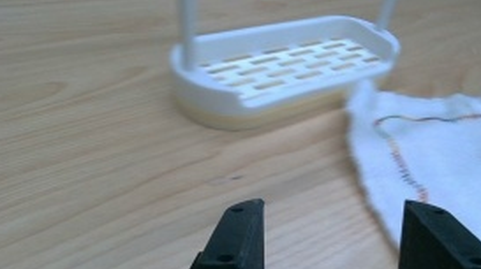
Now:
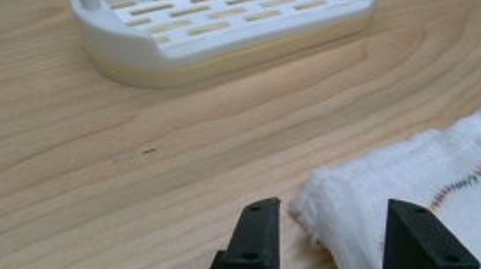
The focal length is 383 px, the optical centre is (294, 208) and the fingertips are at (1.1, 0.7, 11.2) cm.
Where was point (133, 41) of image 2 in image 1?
[220, 94]
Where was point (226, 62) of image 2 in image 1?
[284, 110]
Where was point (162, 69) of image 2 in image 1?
[239, 115]
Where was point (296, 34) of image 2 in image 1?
[335, 89]
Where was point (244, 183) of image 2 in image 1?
[312, 202]
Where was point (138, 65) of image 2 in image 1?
[221, 112]
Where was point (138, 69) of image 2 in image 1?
[220, 115]
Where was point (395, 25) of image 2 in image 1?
[408, 82]
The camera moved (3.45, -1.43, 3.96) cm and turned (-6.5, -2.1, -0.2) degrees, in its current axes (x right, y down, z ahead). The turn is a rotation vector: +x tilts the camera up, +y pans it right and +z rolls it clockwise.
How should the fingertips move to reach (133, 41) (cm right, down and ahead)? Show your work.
Same point in image 1: (220, 94)
Lens distortion: small
Without the rotation = (220, 94) rotated by (6.5, 2.1, 0.2) degrees = (232, 46)
Parallax in x = 232 - 133 = 99 px
Pixels from centre = 232 - 294 = -62 px
Depth = (focal length * move right - pixels from centre * move ahead) / parallax = (383 * 3.45 - (-62) * 3.96) / 99 = (1321.35 - (-245.52)) / 99 = 1566.87 / 99 = 15.8 cm
Right of the camera = (x - centre x) * depth / focal length = (133 - 294) * 15.8 / 383 = -6.6 cm
Down from the camera = (y - centre y) * depth / focal length = (41 - 208) * 15.8 / 383 = -6.9 cm
Offset = (right, down, depth) - fingertips = (-6.6, -6.9, 15.8) - (1.1, 0.7, 11.2) = (-7.7, -7.6, 4.6) cm
Is that point where the fingertips would close? no
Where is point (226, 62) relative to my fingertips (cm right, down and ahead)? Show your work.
Same point in image 1: (284, 110)
Lens distortion: small
Without the rotation = (284, 110) rotated by (6.5, 2.1, 0.2) degrees = (298, 62)
Parallax in x = 298 - 226 = 72 px
Pixels from centre = 298 - 294 = 4 px
Depth = (focal length * move right - pixels from centre * move ahead) / parallax = (383 * 3.45 - 4 * 3.96) / 72 = (1321.35 - 15.84) / 72 = 1305.51 / 72 = 18.1 cm
Right of the camera = (x - centre x) * depth / focal length = (226 - 294) * 18.1 / 383 = -3.2 cm
Down from the camera = (y - centre y) * depth / focal length = (62 - 208) * 18.1 / 383 = -6.9 cm
Offset = (right, down, depth) - fingertips = (-3.2, -6.9, 18.1) - (1.1, 0.7, 11.2) = (-4.3, -7.6, 6.9) cm
Is that point where the fingertips would close? no
